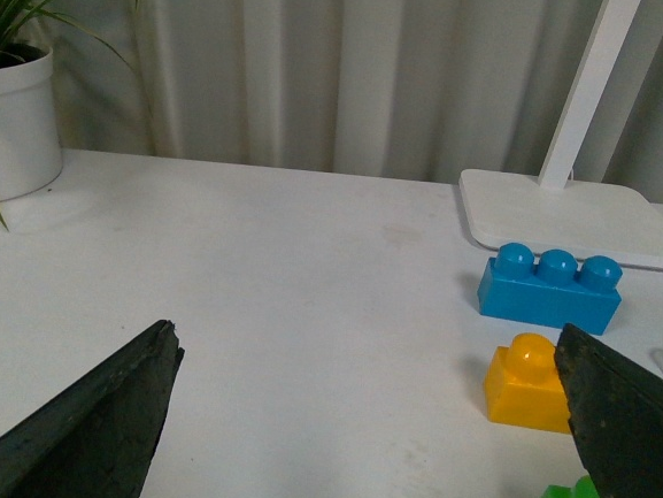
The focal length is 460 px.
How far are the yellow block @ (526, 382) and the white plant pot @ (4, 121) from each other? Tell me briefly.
Close to 52.4 centimeters.

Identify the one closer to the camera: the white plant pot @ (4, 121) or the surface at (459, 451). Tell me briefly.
Should be the surface at (459, 451).

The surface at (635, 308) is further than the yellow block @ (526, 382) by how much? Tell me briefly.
by 12.6 centimeters

